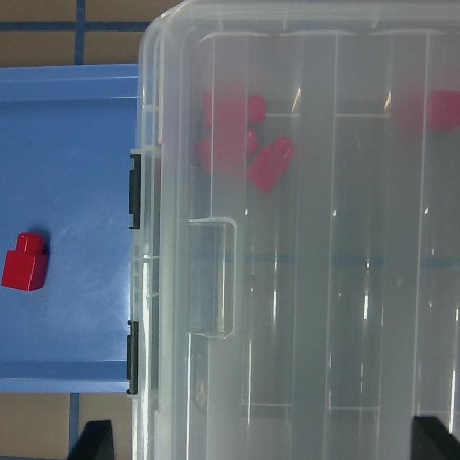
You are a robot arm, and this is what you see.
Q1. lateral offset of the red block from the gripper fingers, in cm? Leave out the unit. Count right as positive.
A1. -21.0

